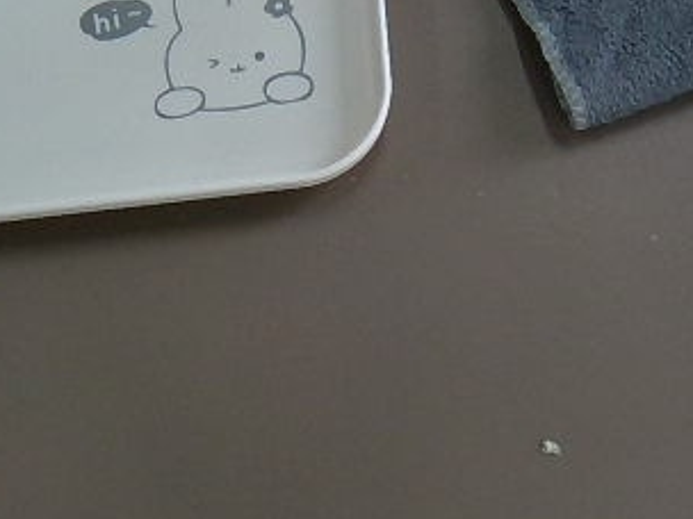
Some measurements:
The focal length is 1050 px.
camera depth of the surface at (457, 445):
0.352 m
3D dist the surface at (249, 121) to the surface at (99, 114):
0.059 m
the surface at (568, 206) distance to camera:
0.368 m
